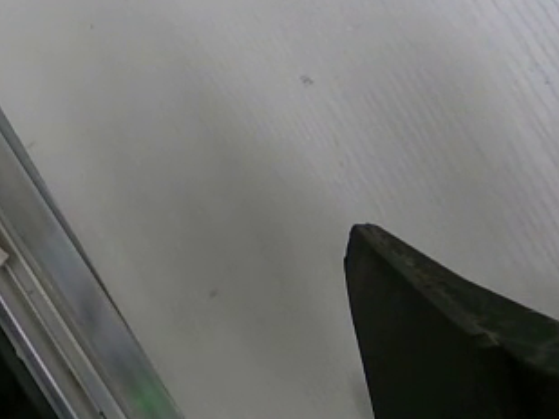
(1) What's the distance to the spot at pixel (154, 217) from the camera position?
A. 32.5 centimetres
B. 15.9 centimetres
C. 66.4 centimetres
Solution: A.
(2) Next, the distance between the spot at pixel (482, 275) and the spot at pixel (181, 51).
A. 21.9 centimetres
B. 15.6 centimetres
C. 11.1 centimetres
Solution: B.
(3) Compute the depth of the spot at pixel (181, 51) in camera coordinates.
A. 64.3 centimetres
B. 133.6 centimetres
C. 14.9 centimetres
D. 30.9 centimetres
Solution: D.
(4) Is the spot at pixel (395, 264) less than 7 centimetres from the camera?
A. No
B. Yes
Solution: A.
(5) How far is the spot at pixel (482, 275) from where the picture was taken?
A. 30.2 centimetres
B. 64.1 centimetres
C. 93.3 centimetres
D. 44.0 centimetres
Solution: A.
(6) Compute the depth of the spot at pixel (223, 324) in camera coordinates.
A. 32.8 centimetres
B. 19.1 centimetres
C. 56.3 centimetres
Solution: A.
